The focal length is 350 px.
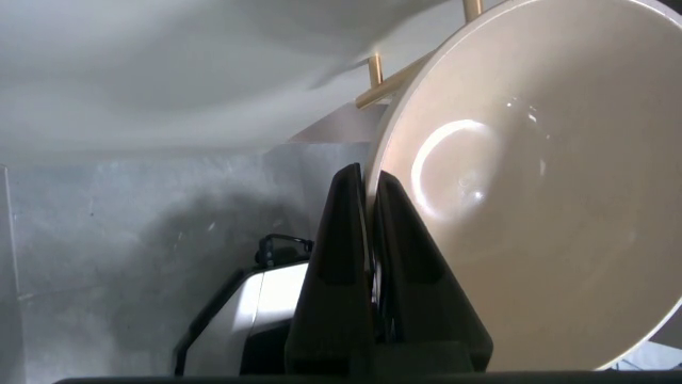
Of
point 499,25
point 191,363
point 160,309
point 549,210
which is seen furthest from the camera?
point 160,309

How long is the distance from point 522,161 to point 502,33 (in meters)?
0.070

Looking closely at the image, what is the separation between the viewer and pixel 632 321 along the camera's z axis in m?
0.153

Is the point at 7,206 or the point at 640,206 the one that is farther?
the point at 7,206

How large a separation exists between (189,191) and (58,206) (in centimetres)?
21.6

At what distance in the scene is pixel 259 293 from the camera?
1.758ft

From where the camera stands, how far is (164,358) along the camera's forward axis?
70.5 cm

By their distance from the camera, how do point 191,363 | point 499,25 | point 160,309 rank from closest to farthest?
point 499,25, point 191,363, point 160,309

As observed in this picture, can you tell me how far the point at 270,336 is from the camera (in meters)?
0.557

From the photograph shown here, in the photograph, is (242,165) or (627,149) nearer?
(627,149)

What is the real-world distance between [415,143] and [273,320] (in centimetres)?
47.6

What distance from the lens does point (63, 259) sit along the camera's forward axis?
0.611 metres

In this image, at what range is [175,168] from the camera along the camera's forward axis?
2.267 ft

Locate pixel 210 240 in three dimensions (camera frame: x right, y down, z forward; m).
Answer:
(-0.277, 0.091, 0.734)

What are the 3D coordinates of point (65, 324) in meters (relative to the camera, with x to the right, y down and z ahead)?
(-0.501, 0.231, 0.623)

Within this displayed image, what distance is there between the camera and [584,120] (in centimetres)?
16.4

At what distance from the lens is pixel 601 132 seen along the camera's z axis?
6.41 inches

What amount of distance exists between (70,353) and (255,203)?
0.437 meters

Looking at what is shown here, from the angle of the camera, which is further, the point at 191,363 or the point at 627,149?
the point at 191,363

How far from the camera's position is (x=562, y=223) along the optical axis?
0.580 ft

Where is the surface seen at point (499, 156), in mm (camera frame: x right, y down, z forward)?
(81, -21, 178)

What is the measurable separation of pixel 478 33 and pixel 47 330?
806 mm

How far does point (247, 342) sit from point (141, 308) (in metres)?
0.289
